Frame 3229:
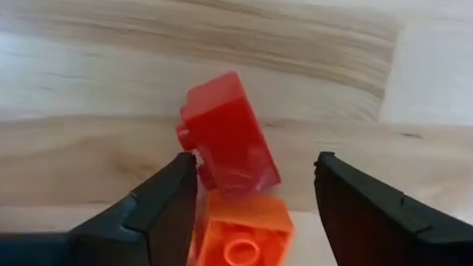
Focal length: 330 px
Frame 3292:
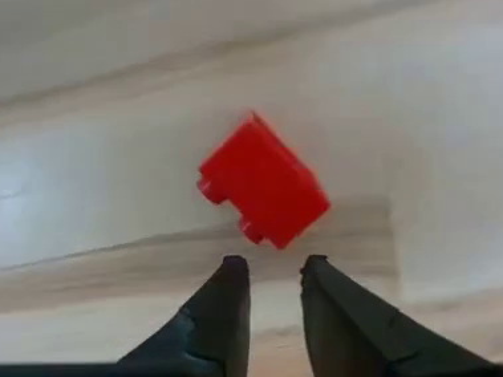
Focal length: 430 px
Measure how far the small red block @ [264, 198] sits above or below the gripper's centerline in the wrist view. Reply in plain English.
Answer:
Shift 14 millimetres up to line up.
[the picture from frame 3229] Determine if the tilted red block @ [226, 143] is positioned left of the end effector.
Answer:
yes
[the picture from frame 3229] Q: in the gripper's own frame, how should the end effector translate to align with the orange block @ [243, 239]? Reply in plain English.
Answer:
Just 4 millimetres left and 28 millimetres down.
